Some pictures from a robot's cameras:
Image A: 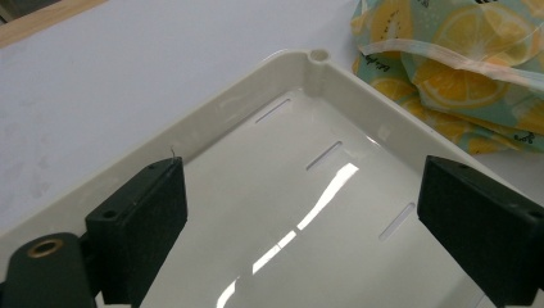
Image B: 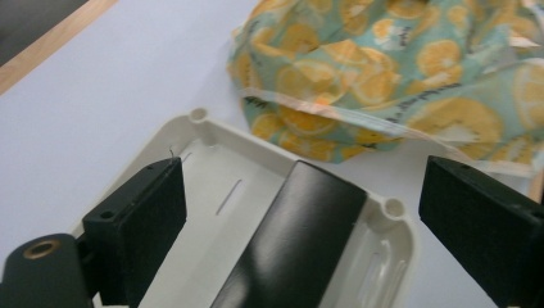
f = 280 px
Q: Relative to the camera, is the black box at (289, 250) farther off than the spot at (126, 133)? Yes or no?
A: no
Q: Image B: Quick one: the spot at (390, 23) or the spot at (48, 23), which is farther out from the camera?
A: the spot at (48, 23)
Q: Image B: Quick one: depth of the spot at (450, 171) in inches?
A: 3.2 inches
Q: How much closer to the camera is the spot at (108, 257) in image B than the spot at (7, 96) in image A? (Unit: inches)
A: 7.3 inches
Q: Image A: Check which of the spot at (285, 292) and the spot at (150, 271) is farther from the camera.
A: the spot at (285, 292)
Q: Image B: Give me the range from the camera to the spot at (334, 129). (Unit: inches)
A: 7.4 inches
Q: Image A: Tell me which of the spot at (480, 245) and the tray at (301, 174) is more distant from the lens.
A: the tray at (301, 174)
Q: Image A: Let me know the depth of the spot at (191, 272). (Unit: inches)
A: 6.6 inches
